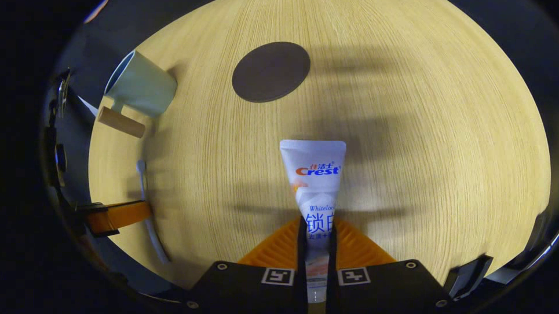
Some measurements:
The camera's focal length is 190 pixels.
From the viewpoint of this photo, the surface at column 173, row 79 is 21.9 centimetres away.
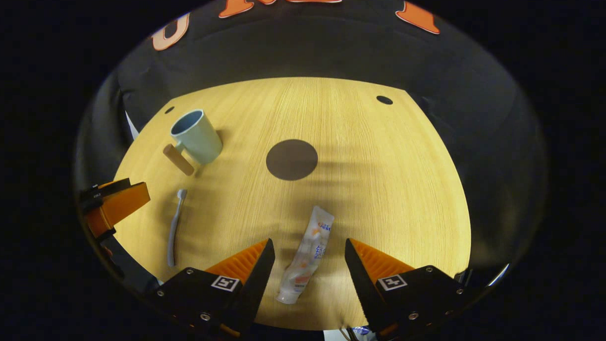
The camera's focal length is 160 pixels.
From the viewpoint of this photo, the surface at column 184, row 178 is 25.7 centimetres away.
